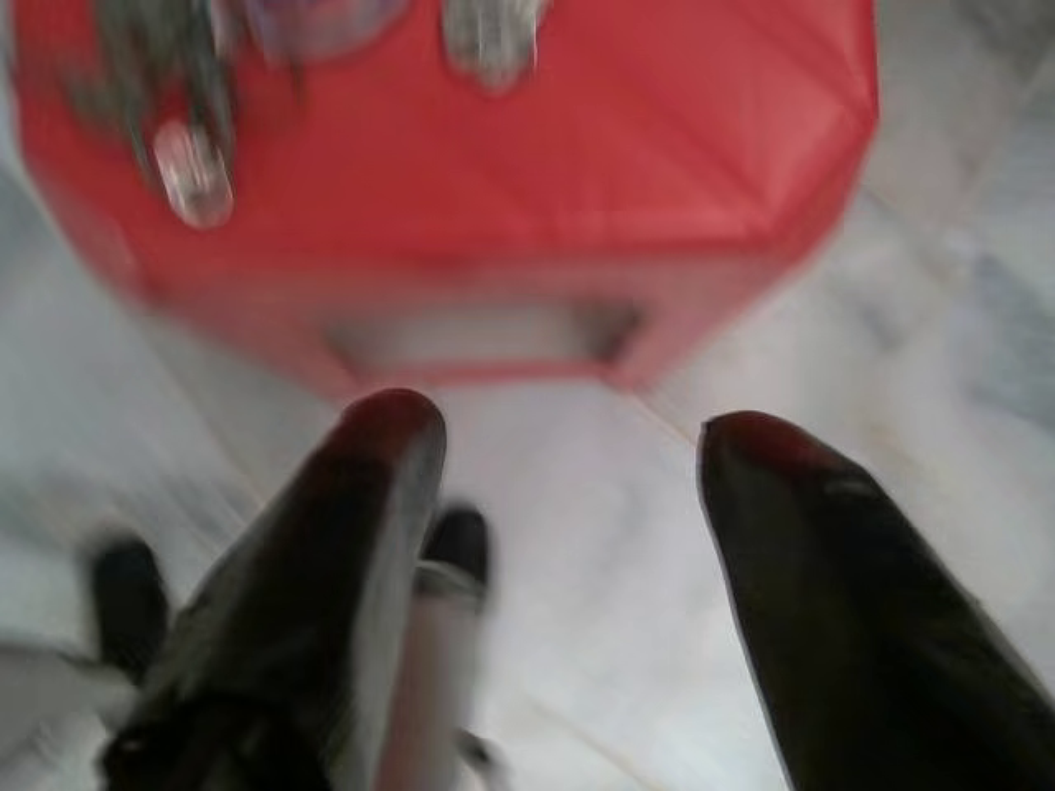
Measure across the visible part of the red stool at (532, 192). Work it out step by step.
Physical span ≈ 26.1 cm
Opposite edges: (53, 211), (854, 180)
Span in the image = √((854 − 53)² + (211 − 180)²) = 802 px
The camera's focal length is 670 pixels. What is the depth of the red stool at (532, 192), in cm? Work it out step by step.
Depth = focal length × physical span / span in the image = 670 × 26.1 / 802 = 21.8 cm
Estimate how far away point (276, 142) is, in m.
0.19
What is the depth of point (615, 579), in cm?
61.7
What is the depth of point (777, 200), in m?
0.21
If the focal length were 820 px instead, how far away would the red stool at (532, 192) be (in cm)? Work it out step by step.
Depth = focal length × physical span / span in the image = 820 × 26.1 / 802 = 26.7 cm
